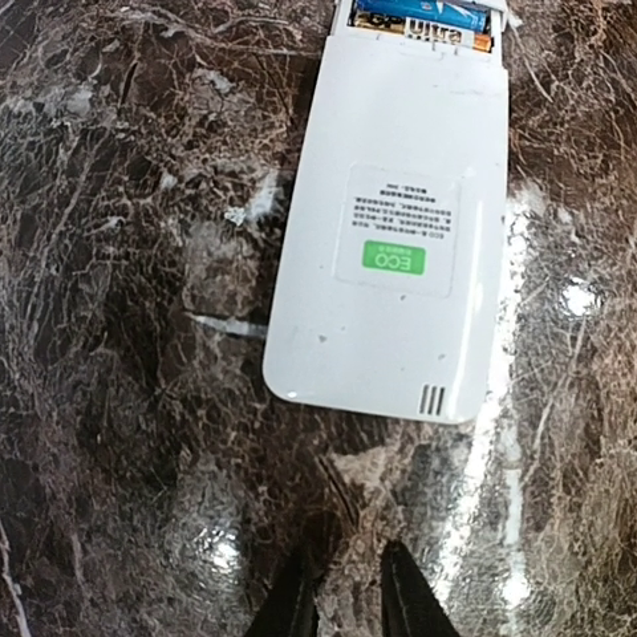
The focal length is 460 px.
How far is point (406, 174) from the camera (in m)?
0.109
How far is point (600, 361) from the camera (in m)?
0.123
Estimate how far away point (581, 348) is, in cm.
12.4
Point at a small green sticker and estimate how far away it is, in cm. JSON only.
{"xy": [405, 259], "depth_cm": 10.7}
